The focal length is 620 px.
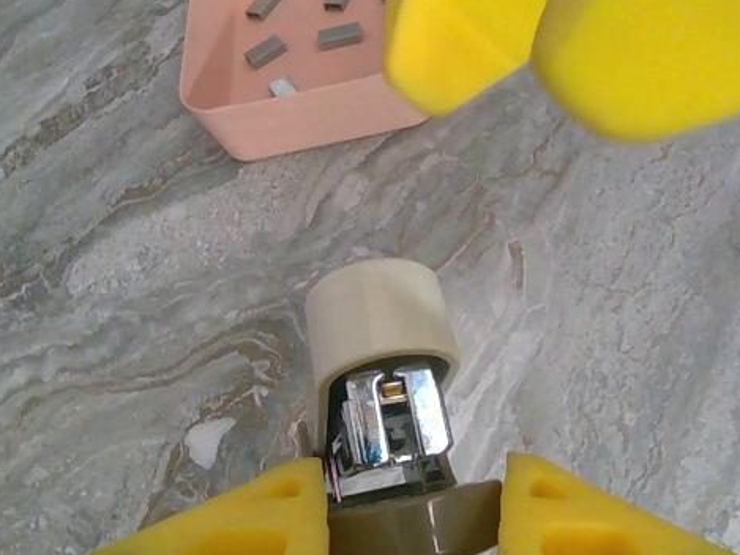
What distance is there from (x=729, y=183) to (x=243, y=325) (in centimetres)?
22.4

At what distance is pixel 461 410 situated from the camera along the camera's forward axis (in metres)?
0.238

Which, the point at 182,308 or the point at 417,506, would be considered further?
the point at 182,308

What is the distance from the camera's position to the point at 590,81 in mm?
59

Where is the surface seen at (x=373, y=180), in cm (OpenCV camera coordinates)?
(0.2, -4.8, 30.9)

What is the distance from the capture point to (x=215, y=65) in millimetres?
355

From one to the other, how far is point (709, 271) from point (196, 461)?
0.725 ft

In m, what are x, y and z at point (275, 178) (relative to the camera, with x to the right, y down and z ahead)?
(-0.049, -0.051, 0.324)

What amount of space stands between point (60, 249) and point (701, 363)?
0.309m

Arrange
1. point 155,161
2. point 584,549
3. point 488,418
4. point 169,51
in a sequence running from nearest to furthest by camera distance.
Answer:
point 584,549 < point 488,418 < point 155,161 < point 169,51

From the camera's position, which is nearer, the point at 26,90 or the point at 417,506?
the point at 417,506

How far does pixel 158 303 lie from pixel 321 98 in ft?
0.406

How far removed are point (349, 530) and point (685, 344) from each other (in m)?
0.197

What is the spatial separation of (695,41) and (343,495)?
0.221ft

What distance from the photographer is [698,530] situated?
0.652 feet

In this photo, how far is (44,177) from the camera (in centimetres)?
36.5

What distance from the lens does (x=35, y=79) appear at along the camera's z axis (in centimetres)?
42.1

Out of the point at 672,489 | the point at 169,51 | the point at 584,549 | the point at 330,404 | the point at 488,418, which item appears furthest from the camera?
the point at 169,51

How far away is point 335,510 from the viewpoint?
0.080 metres

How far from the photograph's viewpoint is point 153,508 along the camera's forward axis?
0.246m

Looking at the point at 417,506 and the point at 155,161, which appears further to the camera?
the point at 155,161

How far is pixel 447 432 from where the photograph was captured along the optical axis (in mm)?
87

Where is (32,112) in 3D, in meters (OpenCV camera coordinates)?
(-0.215, -0.105, 0.402)
